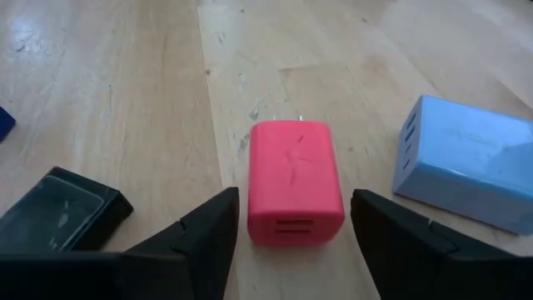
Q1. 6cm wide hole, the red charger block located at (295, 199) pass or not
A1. yes

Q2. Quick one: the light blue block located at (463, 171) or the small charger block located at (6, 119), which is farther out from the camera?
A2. the small charger block

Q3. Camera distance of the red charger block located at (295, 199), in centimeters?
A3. roughly 8.3cm

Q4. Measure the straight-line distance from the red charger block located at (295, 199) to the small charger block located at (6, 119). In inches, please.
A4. roughly 6.2in

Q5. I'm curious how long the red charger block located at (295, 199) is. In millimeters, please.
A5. roughly 46mm

